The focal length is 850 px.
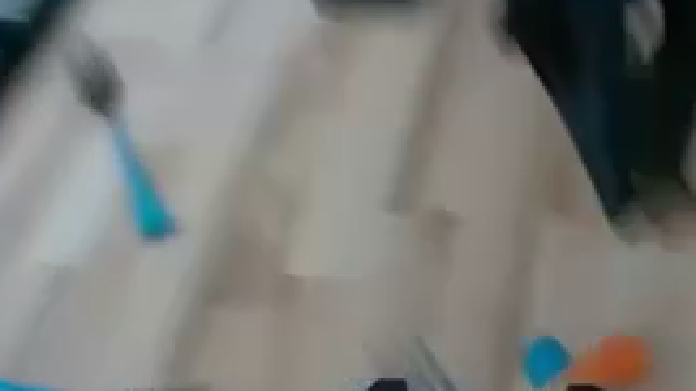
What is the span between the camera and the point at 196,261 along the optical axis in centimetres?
47.8

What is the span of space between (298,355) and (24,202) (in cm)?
24.1

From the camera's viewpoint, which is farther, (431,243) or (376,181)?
(376,181)

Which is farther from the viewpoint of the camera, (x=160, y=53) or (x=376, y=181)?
(x=160, y=53)

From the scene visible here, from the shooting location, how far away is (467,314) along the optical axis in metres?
0.40

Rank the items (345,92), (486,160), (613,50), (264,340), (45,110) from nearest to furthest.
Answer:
1. (613,50)
2. (264,340)
3. (486,160)
4. (345,92)
5. (45,110)

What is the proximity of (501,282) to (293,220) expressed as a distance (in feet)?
0.42

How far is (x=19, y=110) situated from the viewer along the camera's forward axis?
2.055 feet

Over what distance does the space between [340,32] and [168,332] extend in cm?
24.0

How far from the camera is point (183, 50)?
617mm

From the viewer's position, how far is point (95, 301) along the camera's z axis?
1.576 ft

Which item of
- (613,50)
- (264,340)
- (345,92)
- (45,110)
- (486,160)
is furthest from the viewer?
(45,110)

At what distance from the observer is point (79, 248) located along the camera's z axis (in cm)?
51.2

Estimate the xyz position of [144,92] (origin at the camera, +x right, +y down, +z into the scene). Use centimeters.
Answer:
(-13.8, -6.9, 59.9)

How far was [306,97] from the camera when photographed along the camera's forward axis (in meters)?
0.55

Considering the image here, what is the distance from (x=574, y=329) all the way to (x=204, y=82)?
1.049 ft

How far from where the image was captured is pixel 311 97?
1.784 ft

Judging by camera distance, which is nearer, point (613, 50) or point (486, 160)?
point (613, 50)

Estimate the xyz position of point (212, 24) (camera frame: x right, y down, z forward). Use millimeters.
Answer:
(-96, -121, 629)

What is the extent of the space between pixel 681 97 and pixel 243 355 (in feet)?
0.90

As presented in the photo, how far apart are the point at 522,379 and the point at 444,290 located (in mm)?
65

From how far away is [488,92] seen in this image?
0.50m

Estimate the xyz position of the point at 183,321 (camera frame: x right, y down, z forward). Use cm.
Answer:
(-8.6, 6.8, 45.1)
